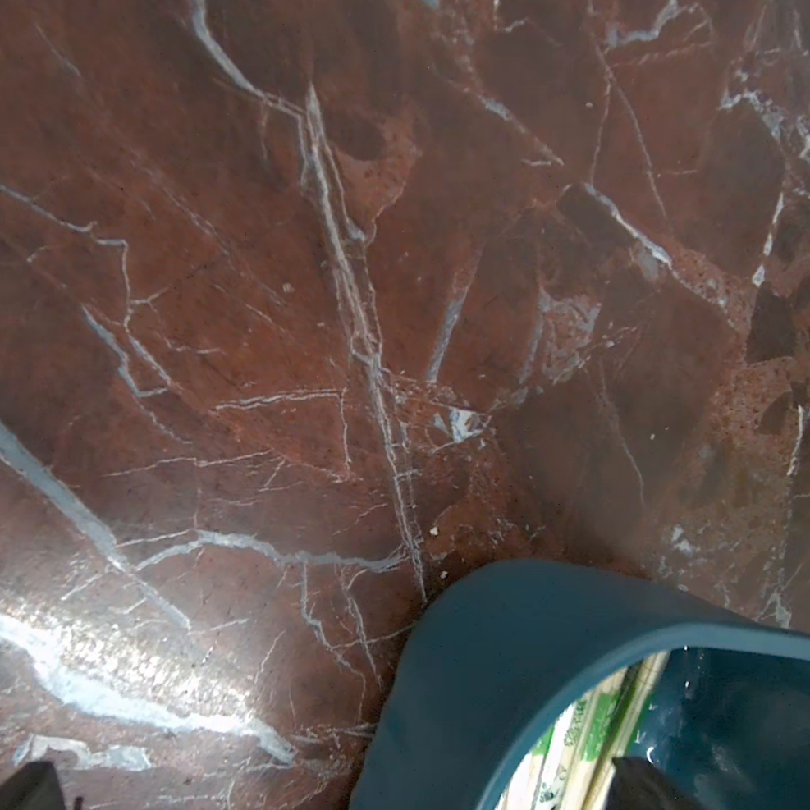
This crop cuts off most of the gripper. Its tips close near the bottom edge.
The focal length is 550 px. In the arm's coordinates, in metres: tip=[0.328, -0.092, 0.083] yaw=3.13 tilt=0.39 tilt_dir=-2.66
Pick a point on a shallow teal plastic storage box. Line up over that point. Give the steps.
Shallow teal plastic storage box: pixel (771, 733)
Going straight down, the gripper lands at: (246, 591)
Error right in the image: about 0.186 m
Error up in the image: about -0.068 m
Image right, in the arm's axes = (cos(yaw), sin(yaw)) = (cos(3.13), sin(3.13)) = (-1.000, 0.012)
Image up, in the arm's axes = (-sin(yaw), cos(yaw)) = (-0.012, -1.000)
Move = error right * image right + error up * image up = 0.186 * (-1.000, 0.012) + (-0.068) * (-0.012, -1.000) = (-0.185, 0.070) m
Target = tip + move = (0.328, -0.092) + (-0.185, 0.070) = (0.143, -0.022) m
Distance to move = sqrt((-0.185)^2 + 0.070^2) = 0.198 m
Already lined up (within 0.02 m)? 0.198 >= 0.02, so no
